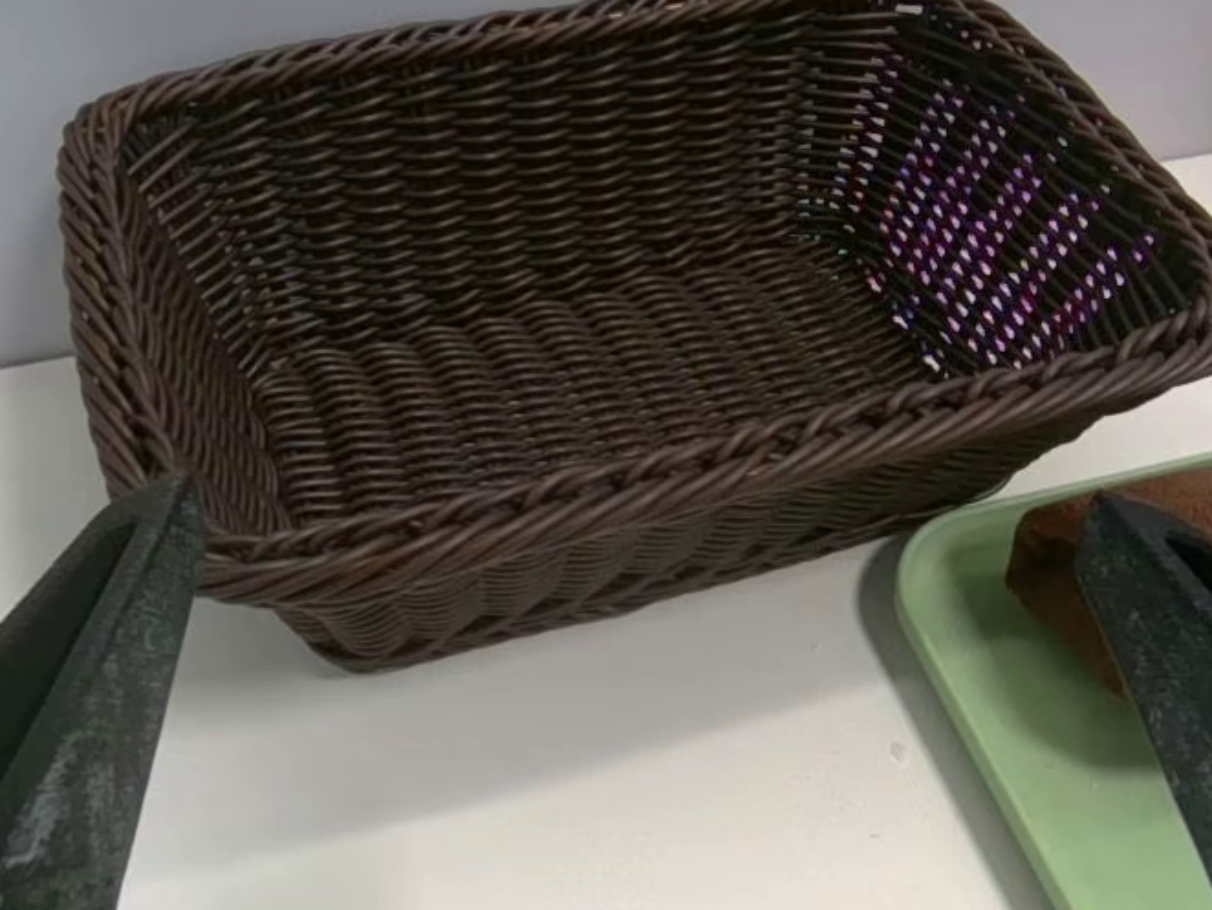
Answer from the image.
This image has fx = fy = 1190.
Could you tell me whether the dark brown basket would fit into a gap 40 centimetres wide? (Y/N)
Y.
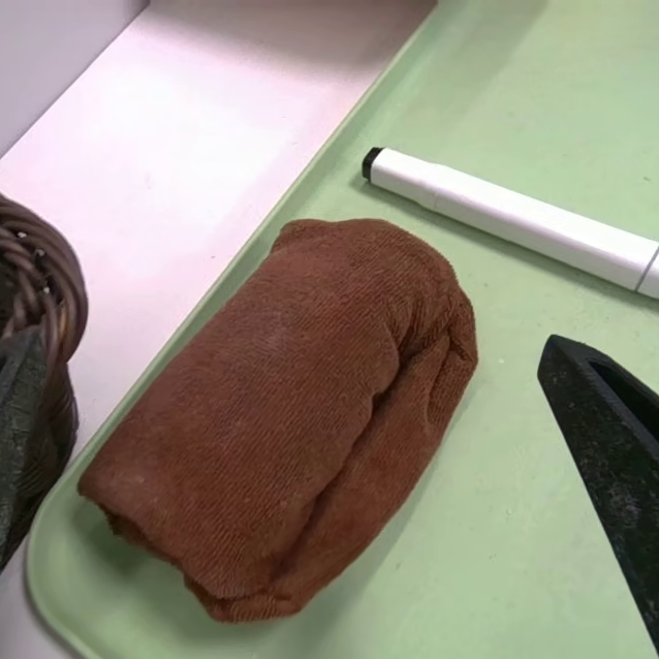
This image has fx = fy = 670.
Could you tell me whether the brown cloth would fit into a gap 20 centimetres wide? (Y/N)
Y.
